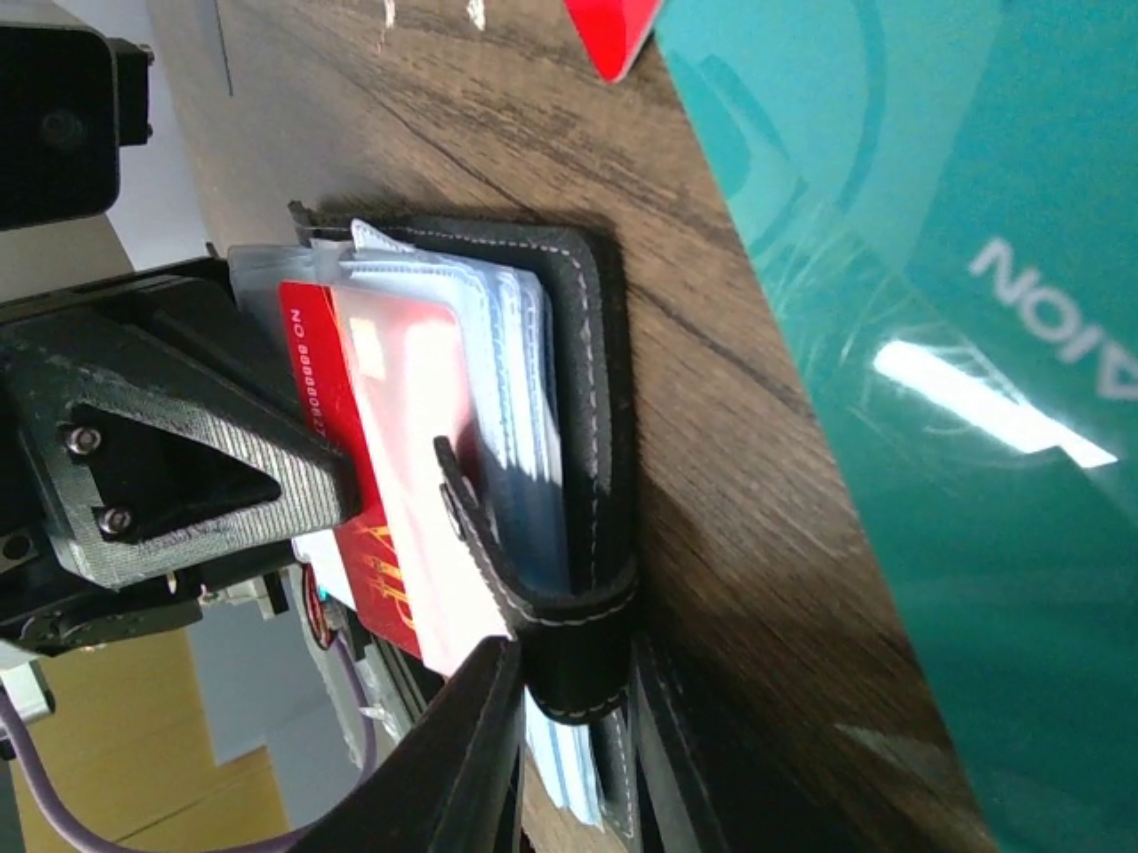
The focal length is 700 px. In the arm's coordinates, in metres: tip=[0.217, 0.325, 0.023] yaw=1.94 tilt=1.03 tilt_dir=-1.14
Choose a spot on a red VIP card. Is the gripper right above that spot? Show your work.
Red VIP card: pixel (614, 27)
Spot straight below the gripper: (577, 676)
Offset right in the image ≈ -0.003 m
Offset up in the image ≈ 0.078 m
Image right, in the arm's axes = (cos(yaw), sin(yaw)) = (cos(1.94), sin(1.94)) = (-0.361, 0.933)
Image up, in the arm's axes = (-sin(yaw), cos(yaw)) = (-0.933, -0.361)
Move = offset right · image right + offset up · image up = -0.003 · (-0.361, 0.933) + 0.078 · (-0.933, -0.361) = (-0.072, -0.031) m
Goal = tip + move = (0.217, 0.325) + (-0.072, -0.031) = (0.145, 0.294) m
Length of the move = √((-0.072)² + (-0.031)²) = 0.078 m
Lined up (within 0.02 m)? 0.078 ≥ 0.02, so no
